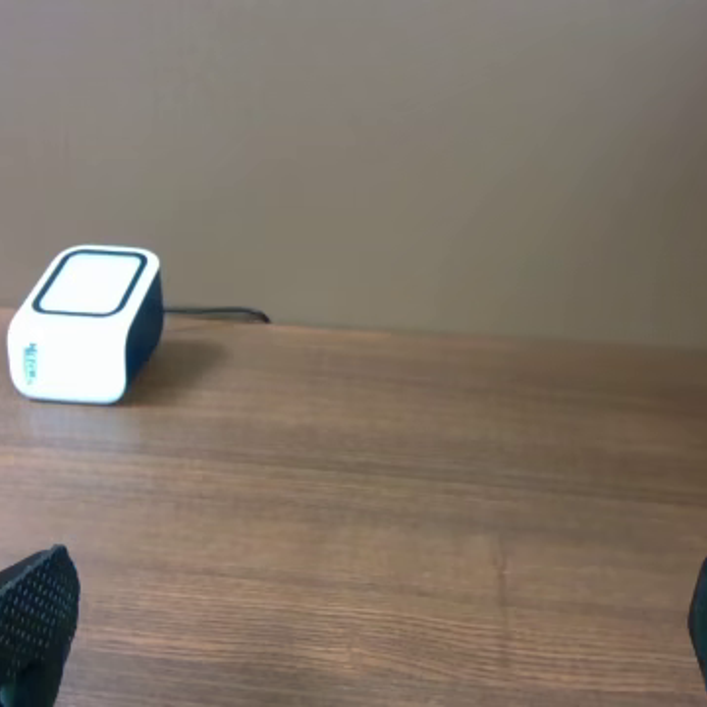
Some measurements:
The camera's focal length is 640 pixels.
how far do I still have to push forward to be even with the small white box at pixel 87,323 around 36.4 centimeters
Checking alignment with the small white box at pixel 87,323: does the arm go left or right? left
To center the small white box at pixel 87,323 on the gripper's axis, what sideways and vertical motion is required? 22.4 centimeters to the left, then 10.6 centimeters down
